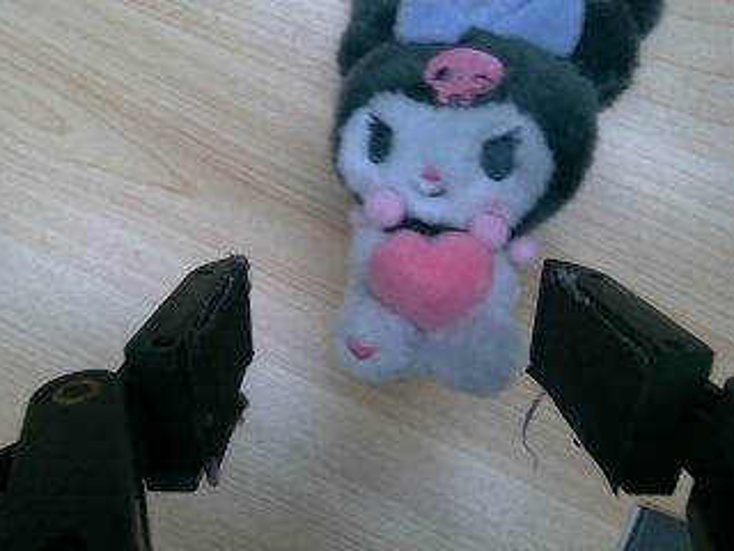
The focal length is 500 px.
The breadth of the pink heart at (430, 272) is about 0.026 m.
The straight-line distance between the pink heart at (430, 272) and the small plush toy at (482, 79) is 0.049 m.
